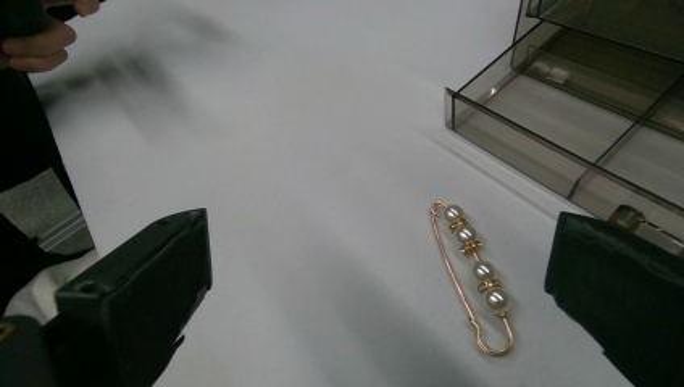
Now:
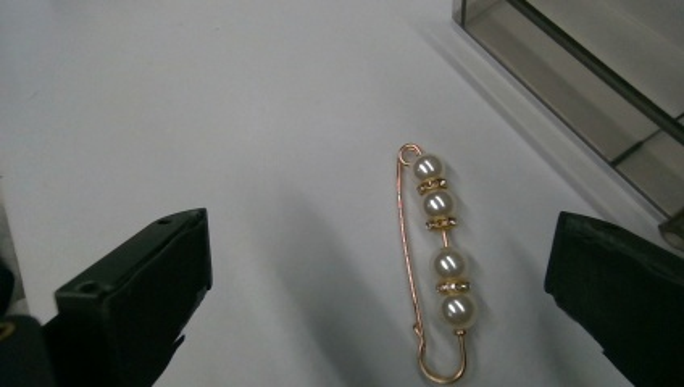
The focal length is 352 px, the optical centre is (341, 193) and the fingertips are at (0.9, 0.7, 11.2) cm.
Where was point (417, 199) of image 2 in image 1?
[450, 237]
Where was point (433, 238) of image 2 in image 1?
[467, 259]
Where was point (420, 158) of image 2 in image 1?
[446, 208]
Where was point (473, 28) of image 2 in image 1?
[460, 130]
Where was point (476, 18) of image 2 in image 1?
[461, 124]
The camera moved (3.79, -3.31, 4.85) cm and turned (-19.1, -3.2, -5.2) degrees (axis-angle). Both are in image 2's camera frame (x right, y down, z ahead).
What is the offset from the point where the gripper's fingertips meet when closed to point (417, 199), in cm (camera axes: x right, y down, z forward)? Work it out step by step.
Match in image 1: (450, 237)
Lens distortion: small
Without the rotation = (450, 237) rotated by (19.1, 3.2, 5.2) degrees = (474, 129)
Disparity in y = 129 - 199 = -70 px
Pixels from centre = 129 - 193 = -64 px
Depth = (focal length × move down - pixels from centre × move ahead) / disparity = (352 × (-3.31) - (-64) × 4.85) / (-70) = (-1165.12 - (-310.4)) / (-70) = -854.72 / (-70) = 12.2 cm
Right of the camera = (x - centre x) × depth / focal length = (417 - 341) × 12.2 / 352 = 2.6 cm
Down from the camera = (y - centre y) × depth / focal length = (199 - 193) × 12.2 / 352 = 0.2 cm
From the fingertips = (right, down, depth) - fingertips = (2.6, 0.2, 12.2) - (0.9, 0.7, 11.2) = (1.7, -0.5, 1.0) cm
Between the fingers? maybe
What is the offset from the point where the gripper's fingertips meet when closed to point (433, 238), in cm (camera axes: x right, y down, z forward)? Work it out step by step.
Match in image 1: (467, 259)
Lens distortion: small
Without the rotation = (467, 259) rotated by (19.1, 3.2, 5.2) degrees = (487, 153)
Disparity in y = 153 - 238 = -85 px
Pixels from centre = 153 - 193 = -40 px
Depth = (focal length × move down - pixels from centre × move ahead) / disparity = (352 × (-3.31) - (-40) × 4.85) / (-85) = (-1165.12 - (-194)) / (-85) = -971.12 / (-85) = 11.4 cm
Right of the camera = (x - centre x) × depth / focal length = (433 - 341) × 11.4 / 352 = 3.0 cm
Down from the camera = (y - centre y) × depth / focal length = (238 - 193) × 11.4 / 352 = 1.5 cm
From the fingertips = (right, down, depth) - fingertips = (3.0, 1.5, 11.4) - (0.9, 0.7, 11.2) = (2.1, 0.8, 0.2) cm
Between the fingers? maybe
